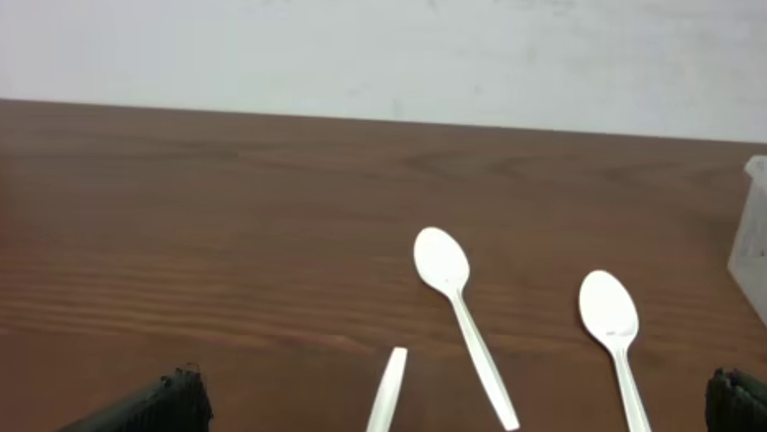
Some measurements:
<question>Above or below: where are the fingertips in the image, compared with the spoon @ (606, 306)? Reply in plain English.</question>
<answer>In the image, the fingertips are below the spoon @ (606, 306).</answer>
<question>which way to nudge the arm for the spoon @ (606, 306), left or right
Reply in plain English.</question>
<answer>Looks like right.</answer>
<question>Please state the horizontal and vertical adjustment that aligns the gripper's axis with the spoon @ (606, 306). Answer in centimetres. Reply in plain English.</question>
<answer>Move 10.3 centimetres right and 14.1 centimetres down.</answer>
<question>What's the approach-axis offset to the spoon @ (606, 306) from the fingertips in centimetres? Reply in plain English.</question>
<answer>Approximately 22.1 centimetres.</answer>
